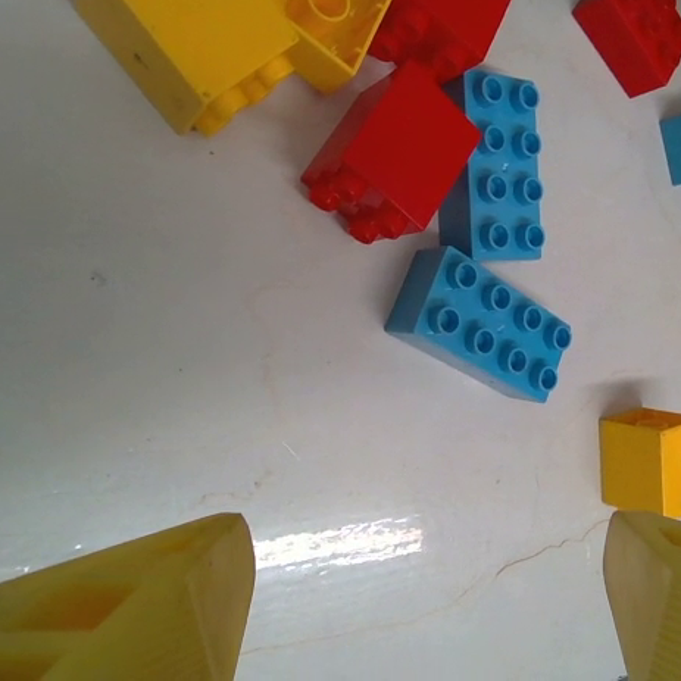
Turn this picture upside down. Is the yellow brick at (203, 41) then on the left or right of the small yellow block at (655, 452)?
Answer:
right
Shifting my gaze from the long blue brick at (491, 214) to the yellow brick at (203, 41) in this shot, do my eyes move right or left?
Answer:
left
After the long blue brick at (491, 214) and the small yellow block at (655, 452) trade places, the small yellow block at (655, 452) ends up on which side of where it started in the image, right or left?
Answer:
left
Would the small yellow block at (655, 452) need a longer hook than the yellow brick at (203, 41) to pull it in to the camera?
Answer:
yes
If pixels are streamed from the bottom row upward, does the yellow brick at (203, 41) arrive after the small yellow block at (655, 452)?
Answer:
yes
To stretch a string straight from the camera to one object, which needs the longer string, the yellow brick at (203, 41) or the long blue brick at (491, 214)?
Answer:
the long blue brick
